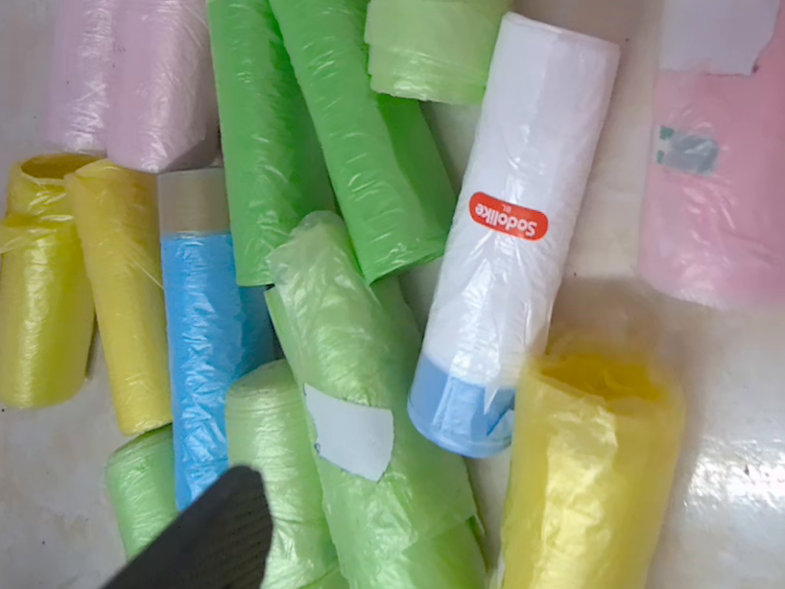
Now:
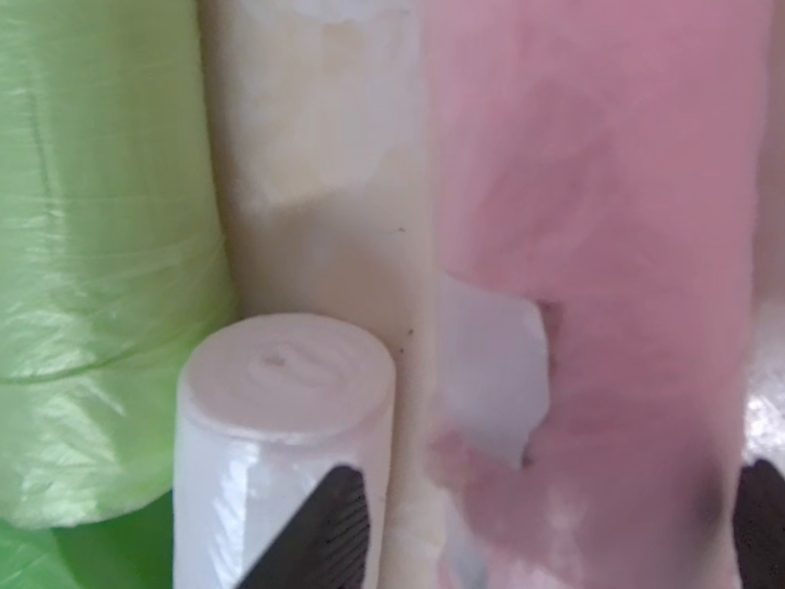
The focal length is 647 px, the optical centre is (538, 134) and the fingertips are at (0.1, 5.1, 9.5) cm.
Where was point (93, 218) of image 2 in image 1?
out of view
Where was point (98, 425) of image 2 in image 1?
[454, 37]
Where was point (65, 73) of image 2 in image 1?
out of view
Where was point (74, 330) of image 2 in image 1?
out of view
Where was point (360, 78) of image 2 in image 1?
out of view
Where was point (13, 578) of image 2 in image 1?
[360, 158]
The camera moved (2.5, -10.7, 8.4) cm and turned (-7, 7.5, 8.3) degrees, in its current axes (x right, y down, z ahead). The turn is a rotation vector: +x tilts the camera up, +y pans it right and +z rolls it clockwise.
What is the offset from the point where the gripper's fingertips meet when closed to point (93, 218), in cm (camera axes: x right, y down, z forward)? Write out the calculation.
In image 1: out of view, so can't triangulate
Estimated depth ~ 12.7 cm
Right of the camera ~ -8.8 cm
Down from the camera ~ 1.5 cm
From the fingertips = (right, down, depth) - fingertips = (-8.8, 1.5, 12.7) - (0.1, 5.1, 9.5) = (-8.9, -3.6, 3.2) cm
Between the fingers? no
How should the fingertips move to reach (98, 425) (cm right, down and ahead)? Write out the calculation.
In image 1: (454, 37)
Lens distortion: small
Corrected for the turn = (454, 37) rotated by (7, -7.5, -8.3) degrees = (343, -29)
Shift in y = -29 - 425 = -454 px
Pixels from centre = -29 - 134 = -163 px
Depth = (focal length * move down - pixels from centre * move ahead) / shift = (647 * (-10.7) - (-163) * 8.4) / (-454) = (-6922.9 - (-1369.2)) / (-454) = -5553.7 / (-454) = 12.2 cm
Right of the camera ~ -8.3 cm
Down from the camera ~ 5.1 cm
From the fingertips = (right, down, depth) - fingertips = (-8.3, 5.1, 12.2) - (0.1, 5.1, 9.5) = (-8.4, 0.0, 2.7) cm
Between the fingers? no
